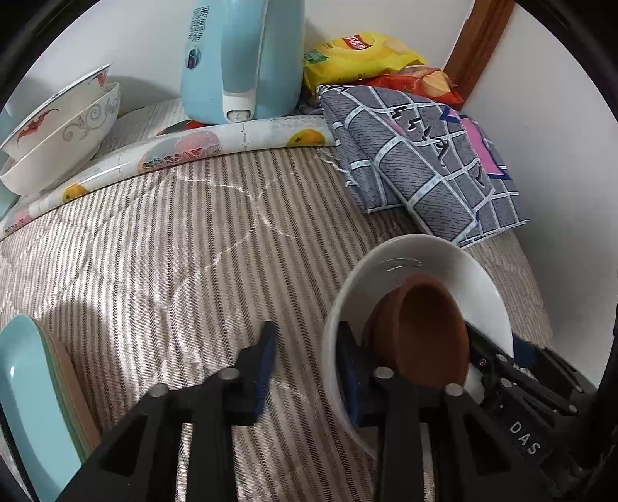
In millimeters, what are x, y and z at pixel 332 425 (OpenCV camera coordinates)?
(17, 96, 122)

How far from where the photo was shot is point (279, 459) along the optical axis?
0.354 ft

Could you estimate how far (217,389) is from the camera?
0.07m

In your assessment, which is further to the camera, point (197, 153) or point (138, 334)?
point (197, 153)

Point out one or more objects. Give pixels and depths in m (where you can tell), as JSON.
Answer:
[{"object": "blue kettle", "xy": [240, 58]}, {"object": "rolled fruit-print sheet", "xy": [174, 155], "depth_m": 0.172}, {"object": "white bowl", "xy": [425, 263], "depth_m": 0.132}]

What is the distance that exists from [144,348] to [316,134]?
0.760 ft

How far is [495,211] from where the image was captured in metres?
0.22

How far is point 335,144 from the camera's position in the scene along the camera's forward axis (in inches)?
8.77

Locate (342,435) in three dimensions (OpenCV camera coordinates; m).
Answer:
(0.023, 0.103, 0.120)

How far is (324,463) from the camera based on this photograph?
110 mm

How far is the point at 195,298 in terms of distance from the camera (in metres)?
0.14

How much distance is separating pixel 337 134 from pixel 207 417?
0.22 metres

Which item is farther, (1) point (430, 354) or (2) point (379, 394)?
(1) point (430, 354)

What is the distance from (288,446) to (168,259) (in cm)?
14.8

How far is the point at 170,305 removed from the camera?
5.39 inches

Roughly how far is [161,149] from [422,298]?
0.24 metres

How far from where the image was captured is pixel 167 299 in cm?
13.8

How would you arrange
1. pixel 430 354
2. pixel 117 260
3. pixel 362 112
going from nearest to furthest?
1. pixel 430 354
2. pixel 117 260
3. pixel 362 112
